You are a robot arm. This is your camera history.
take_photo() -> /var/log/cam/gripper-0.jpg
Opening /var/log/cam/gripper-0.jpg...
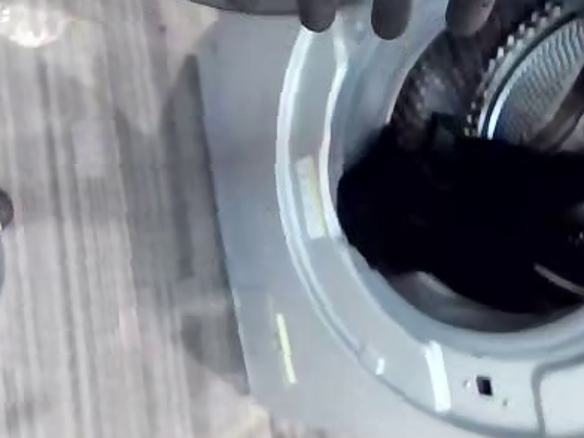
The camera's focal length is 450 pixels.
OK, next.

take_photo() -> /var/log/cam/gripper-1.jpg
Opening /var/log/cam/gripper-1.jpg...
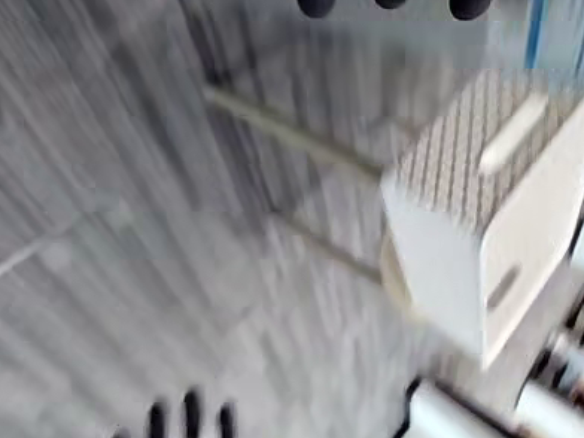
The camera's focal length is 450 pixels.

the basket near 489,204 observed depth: 399 millimetres
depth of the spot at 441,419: 2262 millimetres
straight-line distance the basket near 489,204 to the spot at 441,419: 2200 millimetres
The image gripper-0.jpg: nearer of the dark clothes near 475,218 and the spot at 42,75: the dark clothes near 475,218
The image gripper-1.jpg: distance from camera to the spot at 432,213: 429 millimetres
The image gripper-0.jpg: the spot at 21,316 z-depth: 578 millimetres
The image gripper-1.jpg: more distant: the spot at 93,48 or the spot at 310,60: the spot at 310,60
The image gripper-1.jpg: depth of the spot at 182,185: 840 millimetres
